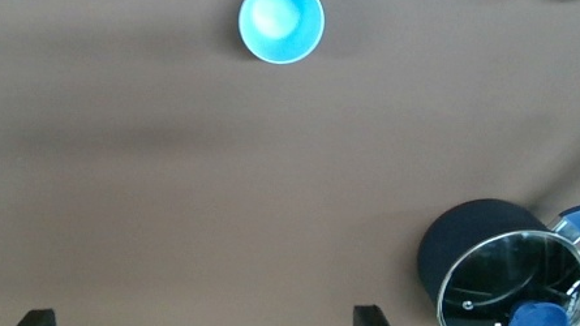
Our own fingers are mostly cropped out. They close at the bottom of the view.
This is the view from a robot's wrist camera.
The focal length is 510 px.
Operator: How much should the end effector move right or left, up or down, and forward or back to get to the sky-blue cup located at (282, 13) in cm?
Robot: Right by 5.8 cm, up by 13.7 cm and forward by 37.6 cm
